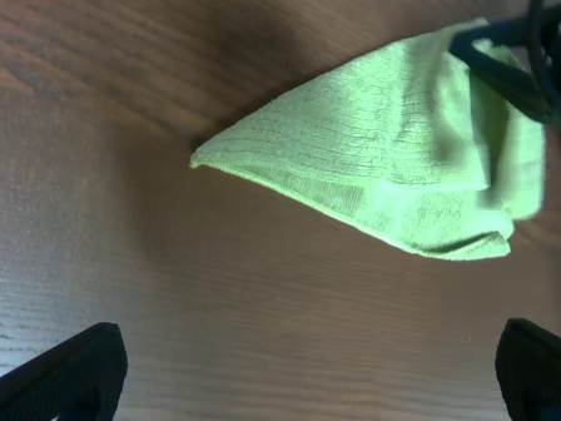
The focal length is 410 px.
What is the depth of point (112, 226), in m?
0.234
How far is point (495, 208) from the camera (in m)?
0.363
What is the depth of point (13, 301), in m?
0.209
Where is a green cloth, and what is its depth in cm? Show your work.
Location: (393, 144)
Opposite edges: (329, 71), (421, 255)
Apparent span = √((421 − 329)² + (255 − 71)²) = 206 px
True span ≈ 16.6 cm
Distance from the camera = focal length × true span / apparent span = 410 × 16.6 / 206 = 33.0 cm
